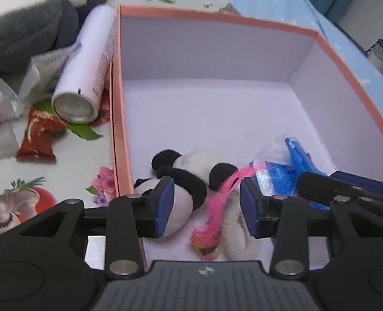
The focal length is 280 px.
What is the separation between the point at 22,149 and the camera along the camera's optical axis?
0.280 metres

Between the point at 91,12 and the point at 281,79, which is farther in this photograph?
the point at 281,79

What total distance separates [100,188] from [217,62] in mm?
241

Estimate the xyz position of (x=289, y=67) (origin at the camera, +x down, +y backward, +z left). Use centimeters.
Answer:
(-14.3, -42.8, -16.2)

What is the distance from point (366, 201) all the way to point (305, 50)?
34.1 cm

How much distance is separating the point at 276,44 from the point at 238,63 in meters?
0.065

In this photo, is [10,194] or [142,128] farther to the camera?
[142,128]

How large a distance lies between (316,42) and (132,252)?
1.392 ft

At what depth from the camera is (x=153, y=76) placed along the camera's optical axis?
0.386 metres

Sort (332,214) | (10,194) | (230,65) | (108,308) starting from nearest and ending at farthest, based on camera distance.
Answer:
(108,308) → (332,214) → (10,194) → (230,65)

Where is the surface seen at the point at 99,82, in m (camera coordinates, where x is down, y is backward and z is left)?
(-0.085, -0.317, 0.110)

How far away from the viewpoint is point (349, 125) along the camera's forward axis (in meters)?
0.345

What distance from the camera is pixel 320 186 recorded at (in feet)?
0.568

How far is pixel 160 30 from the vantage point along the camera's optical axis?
0.320 meters

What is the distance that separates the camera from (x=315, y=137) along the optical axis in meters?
0.408

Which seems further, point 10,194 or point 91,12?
point 91,12

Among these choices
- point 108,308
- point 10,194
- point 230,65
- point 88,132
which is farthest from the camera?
point 230,65

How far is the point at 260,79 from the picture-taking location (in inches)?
17.36

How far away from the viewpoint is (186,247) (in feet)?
0.914

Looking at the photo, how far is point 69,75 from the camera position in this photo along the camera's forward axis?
0.297 meters

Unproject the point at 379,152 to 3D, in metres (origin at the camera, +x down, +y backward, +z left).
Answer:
(0.004, -0.298, -0.235)

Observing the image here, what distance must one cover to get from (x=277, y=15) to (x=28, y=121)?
0.610m

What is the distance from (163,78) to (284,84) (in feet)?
0.698
